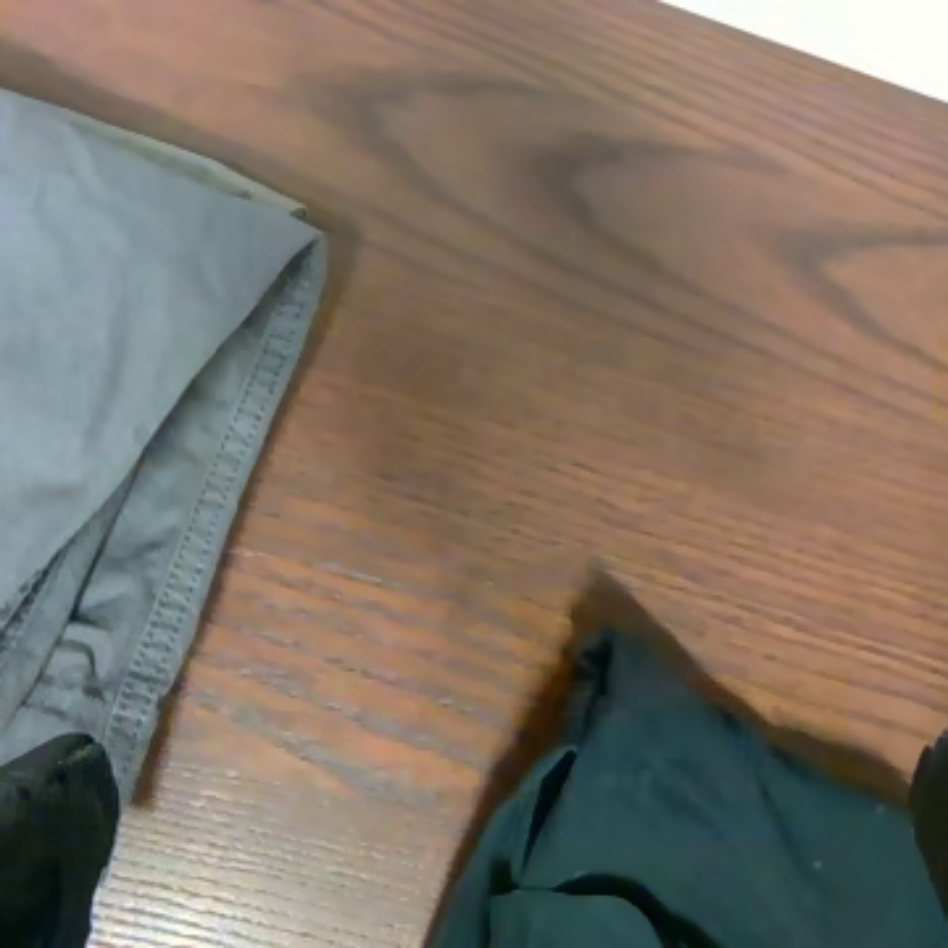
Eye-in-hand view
Prompt: Suppose you drive the end effector forward by 180 mm. Would you still come up short of the shirt at pixel (512, 883)? (yes/no)
Response: no

